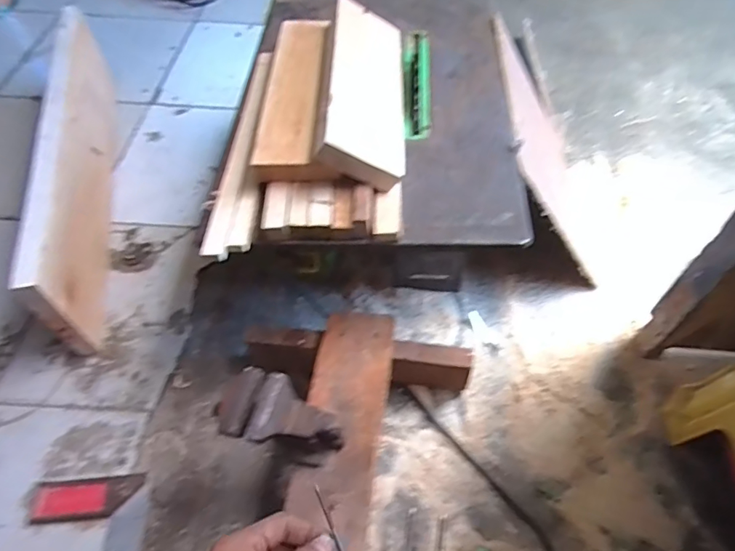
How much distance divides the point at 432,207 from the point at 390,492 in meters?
0.333

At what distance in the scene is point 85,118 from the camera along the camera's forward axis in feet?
2.723

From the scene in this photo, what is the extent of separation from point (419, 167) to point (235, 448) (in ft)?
1.318

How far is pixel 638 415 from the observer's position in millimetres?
604

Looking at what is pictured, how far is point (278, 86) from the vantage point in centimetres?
55.9

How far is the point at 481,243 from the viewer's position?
0.487 m

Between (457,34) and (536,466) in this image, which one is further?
(457,34)

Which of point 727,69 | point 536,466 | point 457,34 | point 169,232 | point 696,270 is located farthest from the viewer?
point 727,69

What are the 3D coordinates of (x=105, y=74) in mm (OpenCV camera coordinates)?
(-486, -376, 978)

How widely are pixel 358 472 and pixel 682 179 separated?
2.410 ft

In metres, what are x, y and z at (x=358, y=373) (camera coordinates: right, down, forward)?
(-0.008, 0.109, 0.552)

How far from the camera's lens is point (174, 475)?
0.601 metres

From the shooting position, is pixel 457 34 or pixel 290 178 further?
pixel 457 34

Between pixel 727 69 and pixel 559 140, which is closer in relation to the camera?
pixel 559 140

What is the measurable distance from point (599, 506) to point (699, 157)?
66.5cm

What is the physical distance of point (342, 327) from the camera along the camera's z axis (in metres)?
0.579

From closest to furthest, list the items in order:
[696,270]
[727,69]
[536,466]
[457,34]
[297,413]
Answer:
[297,413]
[696,270]
[536,466]
[457,34]
[727,69]

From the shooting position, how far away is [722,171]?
0.817m

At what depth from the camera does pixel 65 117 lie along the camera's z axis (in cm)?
74.3

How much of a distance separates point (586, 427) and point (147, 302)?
615 millimetres

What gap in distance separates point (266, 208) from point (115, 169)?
512 millimetres

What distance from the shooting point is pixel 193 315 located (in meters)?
0.722

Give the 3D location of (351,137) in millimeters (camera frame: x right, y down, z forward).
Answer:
(-14, -132, 479)
